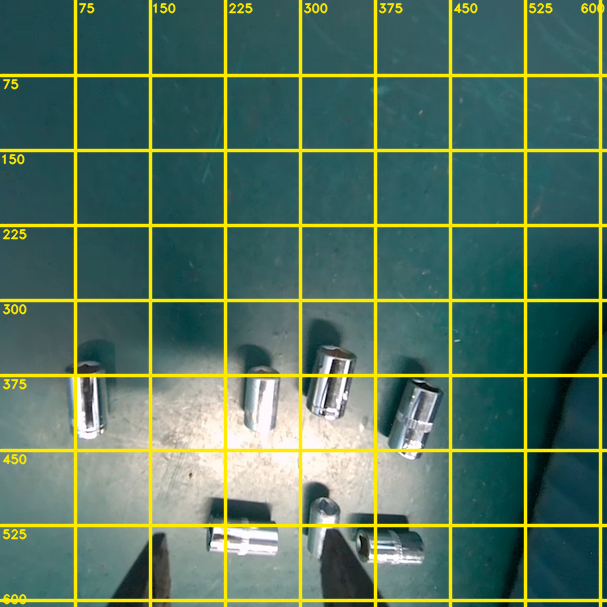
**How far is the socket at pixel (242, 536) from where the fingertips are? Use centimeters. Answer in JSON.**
{"value_cm": 5.6}

